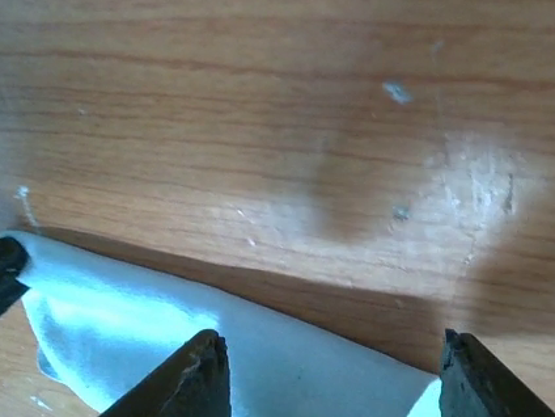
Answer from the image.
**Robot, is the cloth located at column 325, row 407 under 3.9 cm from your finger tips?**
Yes.

